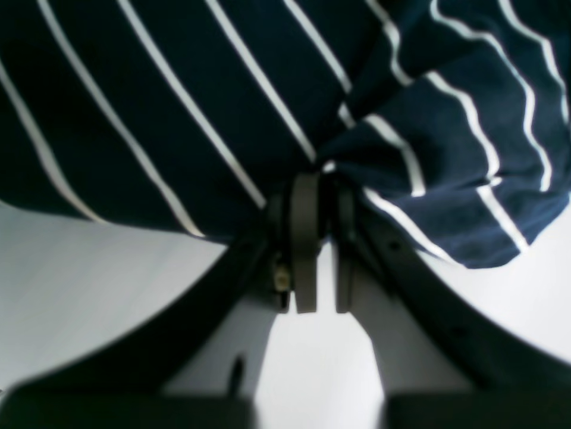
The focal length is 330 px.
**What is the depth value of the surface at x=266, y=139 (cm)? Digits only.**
13

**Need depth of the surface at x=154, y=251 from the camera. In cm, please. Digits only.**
15

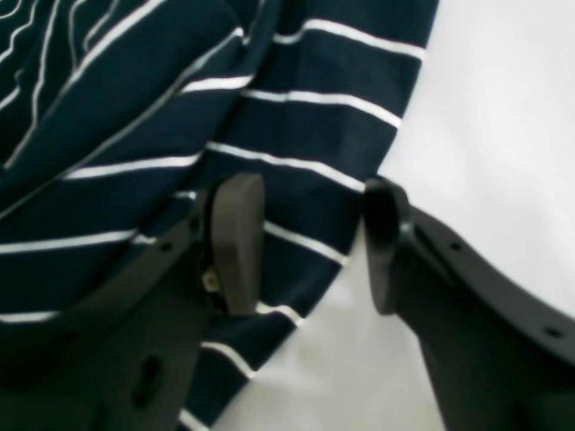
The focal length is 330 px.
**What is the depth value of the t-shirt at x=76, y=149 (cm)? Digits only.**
12

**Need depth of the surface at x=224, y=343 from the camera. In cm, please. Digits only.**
12

